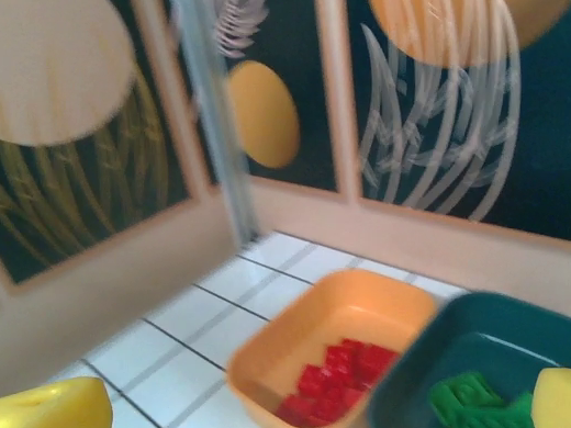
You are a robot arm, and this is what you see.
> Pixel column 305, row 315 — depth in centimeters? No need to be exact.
56 cm
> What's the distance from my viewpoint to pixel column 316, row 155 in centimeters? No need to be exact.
69 cm
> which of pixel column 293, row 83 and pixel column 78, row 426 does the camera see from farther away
Pixel column 293, row 83
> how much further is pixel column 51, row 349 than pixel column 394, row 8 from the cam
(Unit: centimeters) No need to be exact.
15 cm
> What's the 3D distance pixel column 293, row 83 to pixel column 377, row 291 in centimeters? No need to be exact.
33 cm
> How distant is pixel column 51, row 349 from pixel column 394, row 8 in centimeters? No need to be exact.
67 cm
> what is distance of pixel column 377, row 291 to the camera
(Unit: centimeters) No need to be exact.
57 cm
